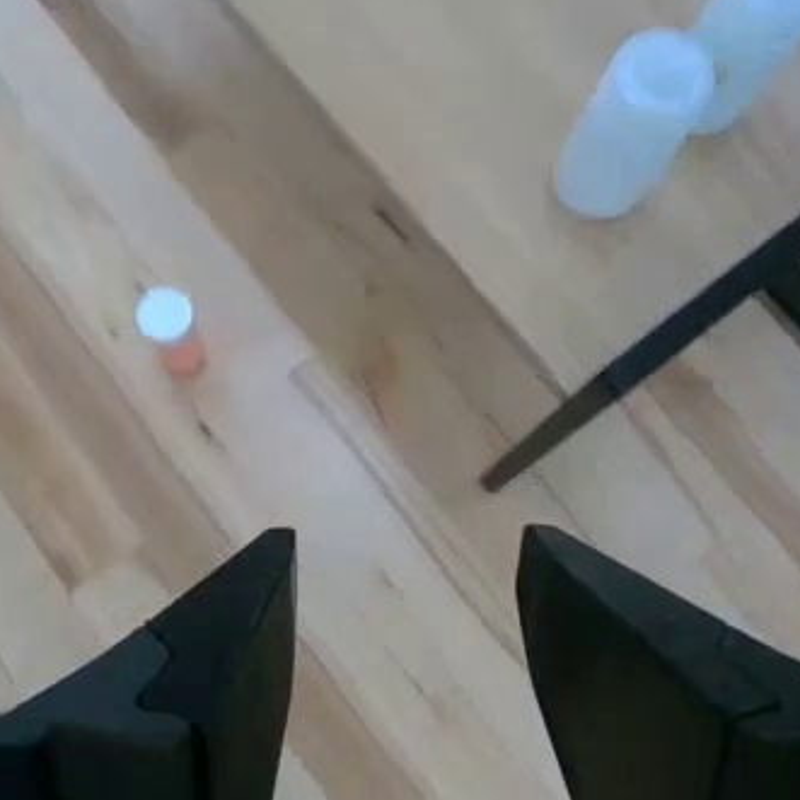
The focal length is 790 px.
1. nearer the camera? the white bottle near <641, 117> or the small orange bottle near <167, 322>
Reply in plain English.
That's the white bottle.
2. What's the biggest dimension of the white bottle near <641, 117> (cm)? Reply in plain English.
Maybe 6.4 centimeters.
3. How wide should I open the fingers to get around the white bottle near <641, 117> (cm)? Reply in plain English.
3.1 centimeters wide.
